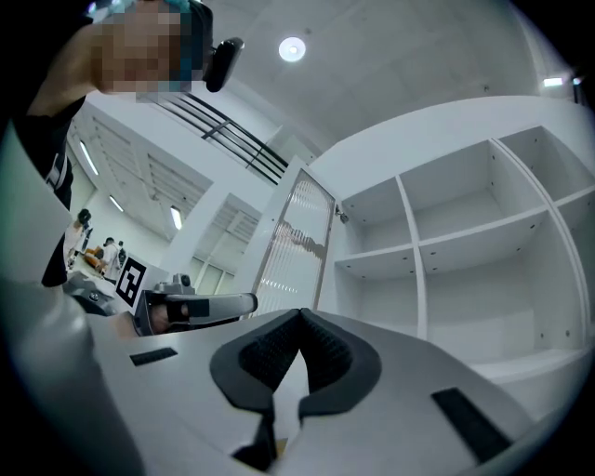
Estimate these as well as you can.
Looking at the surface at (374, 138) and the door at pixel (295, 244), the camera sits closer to the door at pixel (295, 244).
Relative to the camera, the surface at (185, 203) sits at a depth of ninety-four inches.
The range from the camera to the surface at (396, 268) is seventeen inches.
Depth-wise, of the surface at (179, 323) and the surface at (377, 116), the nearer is the surface at (179, 323).
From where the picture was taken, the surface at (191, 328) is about five inches away.
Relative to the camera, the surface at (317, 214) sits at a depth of twenty inches.
